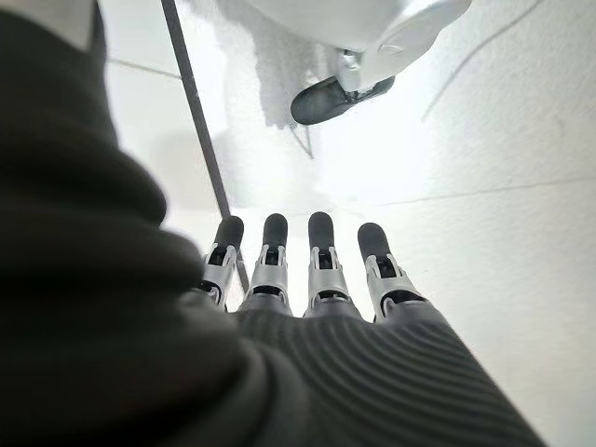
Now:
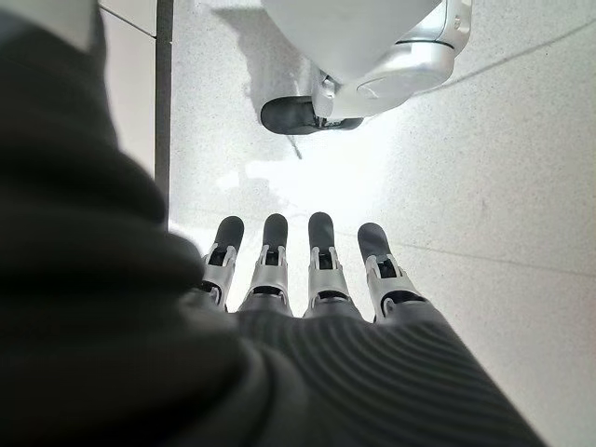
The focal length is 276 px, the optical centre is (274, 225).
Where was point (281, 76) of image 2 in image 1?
[299, 68]
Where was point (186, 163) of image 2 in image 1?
[236, 180]
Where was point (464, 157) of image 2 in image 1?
[520, 78]
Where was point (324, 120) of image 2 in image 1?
[355, 93]
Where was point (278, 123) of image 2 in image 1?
[311, 113]
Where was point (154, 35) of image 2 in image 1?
[179, 76]
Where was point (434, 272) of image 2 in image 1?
[525, 211]
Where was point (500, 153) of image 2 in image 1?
[559, 60]
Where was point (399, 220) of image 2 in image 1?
[467, 167]
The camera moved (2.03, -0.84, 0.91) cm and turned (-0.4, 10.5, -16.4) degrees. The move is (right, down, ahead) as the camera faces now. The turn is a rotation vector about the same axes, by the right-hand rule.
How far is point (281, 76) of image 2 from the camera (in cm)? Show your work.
In image 1: (299, 68)
Lens distortion: small
With the camera's turn undone = (299, 68) rotated by (0.4, -10.5, 16.4) degrees = (292, 74)
Shift in x = 292 - 281 = 11 px
Pixels from centre = 292 - 274 = 18 px
Depth = (focal length * move right - pixels from centre * move ahead) / shift = (276 * 2.03 - 18 * 0.91) / 11 = (560.28 - 16.38) / 11 = 543.9 / 11 = 49.4 cm
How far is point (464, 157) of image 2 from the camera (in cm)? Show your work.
In image 1: (520, 78)
Lens distortion: small
With the camera's turn undone = (520, 78) rotated by (0.4, -10.5, 16.4) degrees = (468, 155)
Shift in x = 468 - 464 = 4 px, too small to triangulate
Estimated depth: about 49.9 cm
